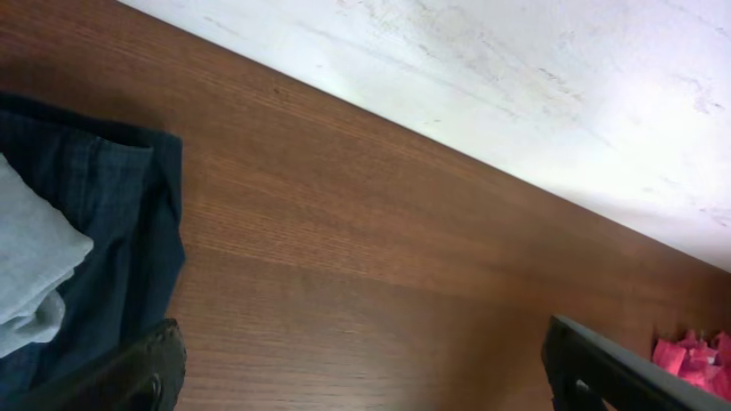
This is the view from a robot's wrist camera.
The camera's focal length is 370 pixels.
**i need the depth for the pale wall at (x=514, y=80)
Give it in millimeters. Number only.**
258

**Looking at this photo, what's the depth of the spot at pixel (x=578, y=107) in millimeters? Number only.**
276

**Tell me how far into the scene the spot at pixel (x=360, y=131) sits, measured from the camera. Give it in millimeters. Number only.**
338

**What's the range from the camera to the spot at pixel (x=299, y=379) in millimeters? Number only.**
292

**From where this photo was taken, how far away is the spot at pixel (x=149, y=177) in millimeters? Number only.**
221

